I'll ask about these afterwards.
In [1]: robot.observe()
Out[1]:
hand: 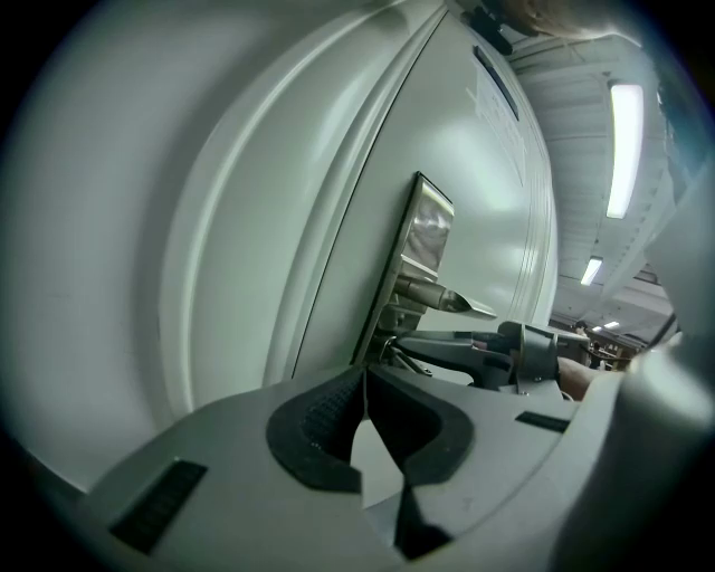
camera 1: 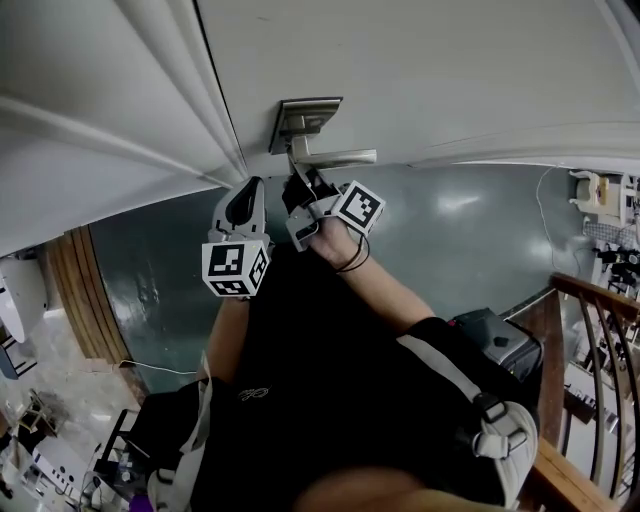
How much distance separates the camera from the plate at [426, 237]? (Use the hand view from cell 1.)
~17.9 centimeters
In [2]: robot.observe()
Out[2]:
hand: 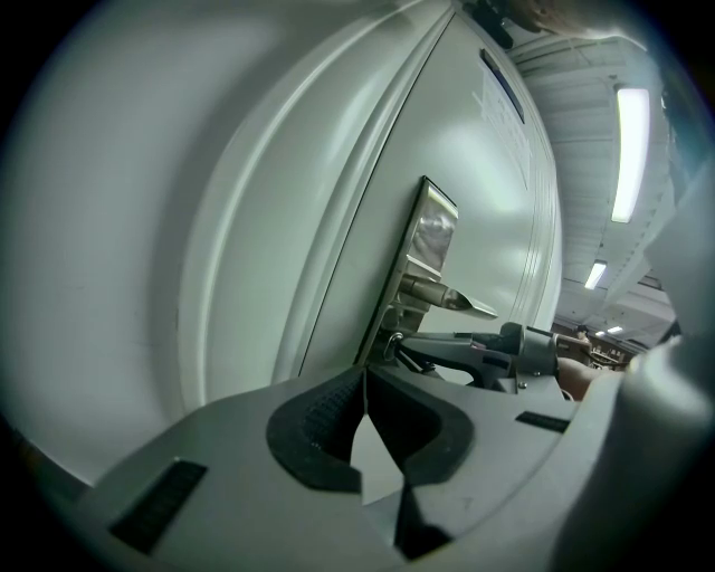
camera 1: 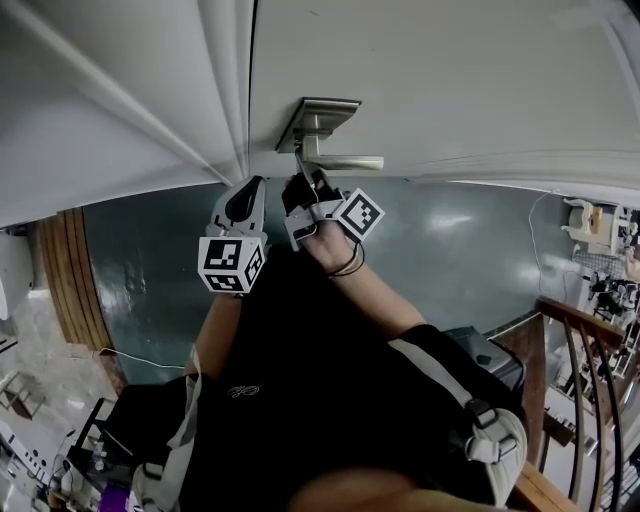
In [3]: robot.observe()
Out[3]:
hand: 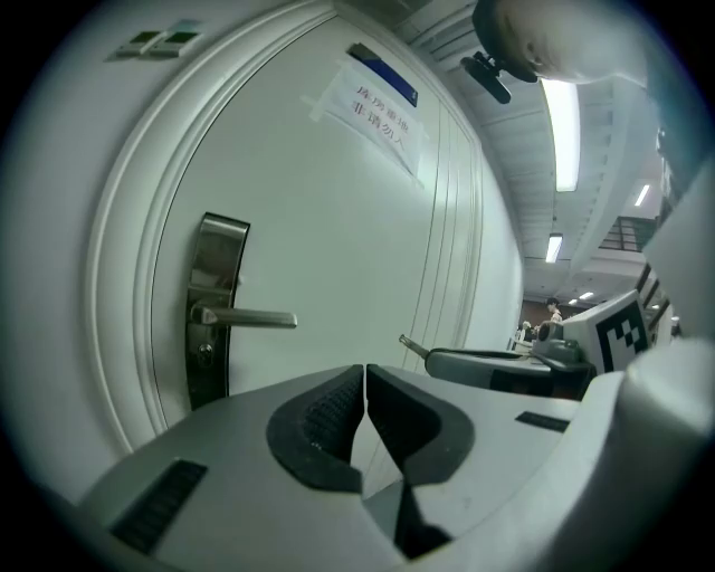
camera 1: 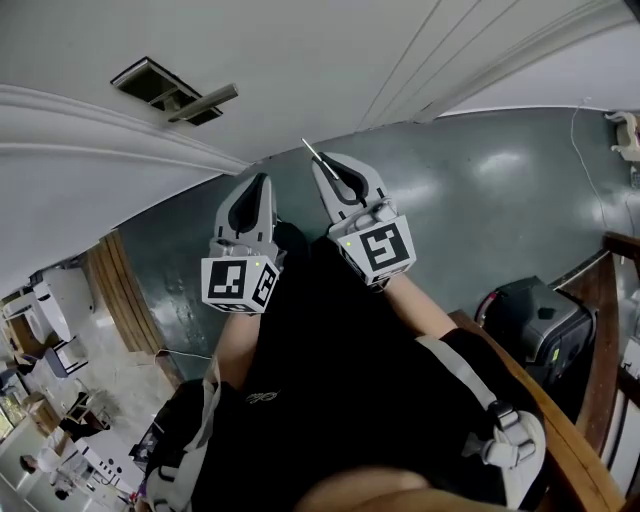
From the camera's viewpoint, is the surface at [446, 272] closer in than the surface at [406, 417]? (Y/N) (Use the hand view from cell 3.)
N
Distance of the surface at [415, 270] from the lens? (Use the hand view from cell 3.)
~45.0 centimeters
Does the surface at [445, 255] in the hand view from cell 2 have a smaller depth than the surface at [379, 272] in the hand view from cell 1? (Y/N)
N
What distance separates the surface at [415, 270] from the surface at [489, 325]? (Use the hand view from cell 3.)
~103.3 centimeters
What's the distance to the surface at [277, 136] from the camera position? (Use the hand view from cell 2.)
~9.2 centimeters
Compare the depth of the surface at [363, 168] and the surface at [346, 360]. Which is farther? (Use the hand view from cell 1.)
the surface at [346, 360]
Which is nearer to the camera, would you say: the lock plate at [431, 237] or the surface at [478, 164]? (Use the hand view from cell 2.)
the lock plate at [431, 237]
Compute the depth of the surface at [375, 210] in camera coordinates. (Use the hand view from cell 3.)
~35.5 centimeters
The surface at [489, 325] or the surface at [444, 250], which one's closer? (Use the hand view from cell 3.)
the surface at [444, 250]
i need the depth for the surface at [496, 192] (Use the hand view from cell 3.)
~103.7 centimeters
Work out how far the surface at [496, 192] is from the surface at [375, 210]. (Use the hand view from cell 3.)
~138.2 centimeters
